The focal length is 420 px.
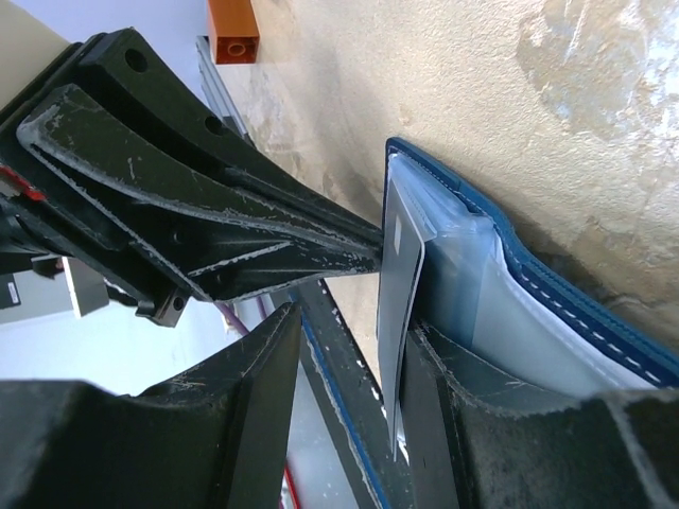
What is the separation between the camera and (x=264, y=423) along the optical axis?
0.301 ft

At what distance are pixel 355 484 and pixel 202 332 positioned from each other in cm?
269.6

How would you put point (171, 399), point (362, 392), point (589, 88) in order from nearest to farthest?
point (171, 399) < point (589, 88) < point (362, 392)

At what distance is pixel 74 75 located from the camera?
0.438ft

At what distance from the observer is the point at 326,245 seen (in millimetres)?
157

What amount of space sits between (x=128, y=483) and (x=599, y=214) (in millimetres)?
99

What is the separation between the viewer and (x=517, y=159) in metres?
0.110

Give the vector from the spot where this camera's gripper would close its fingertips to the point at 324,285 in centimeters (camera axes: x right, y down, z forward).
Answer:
(-1.5, -0.1, 13.4)

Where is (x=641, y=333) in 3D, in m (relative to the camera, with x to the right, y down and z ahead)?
(0.061, 0.015, 0.086)

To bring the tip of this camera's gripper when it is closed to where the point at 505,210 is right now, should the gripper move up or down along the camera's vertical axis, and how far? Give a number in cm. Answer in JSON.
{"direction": "up", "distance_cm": 3.2}

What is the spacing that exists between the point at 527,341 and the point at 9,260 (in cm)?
25.5

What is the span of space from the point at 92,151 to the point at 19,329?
3132mm

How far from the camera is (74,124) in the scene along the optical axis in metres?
0.121

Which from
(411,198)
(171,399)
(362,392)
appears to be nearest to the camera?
(171,399)

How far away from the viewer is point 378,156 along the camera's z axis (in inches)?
7.06

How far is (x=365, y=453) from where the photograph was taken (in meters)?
0.262

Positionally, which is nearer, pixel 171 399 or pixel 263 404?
pixel 171 399

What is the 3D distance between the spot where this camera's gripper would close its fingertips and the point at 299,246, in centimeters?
3.2

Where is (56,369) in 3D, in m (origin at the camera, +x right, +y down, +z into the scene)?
(-1.761, 0.657, 2.493)

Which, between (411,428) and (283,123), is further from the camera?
(283,123)

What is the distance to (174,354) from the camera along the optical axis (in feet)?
8.805

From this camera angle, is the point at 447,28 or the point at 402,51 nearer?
the point at 447,28

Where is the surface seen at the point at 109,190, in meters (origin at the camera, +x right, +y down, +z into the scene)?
(-0.079, -0.024, 0.138)

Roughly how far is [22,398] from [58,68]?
14.1 centimetres

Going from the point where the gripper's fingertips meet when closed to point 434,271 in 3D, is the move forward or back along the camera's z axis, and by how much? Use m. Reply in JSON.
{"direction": "back", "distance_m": 0.020}

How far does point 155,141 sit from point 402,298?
10.4 centimetres

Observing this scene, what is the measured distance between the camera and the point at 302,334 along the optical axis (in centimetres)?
33.9
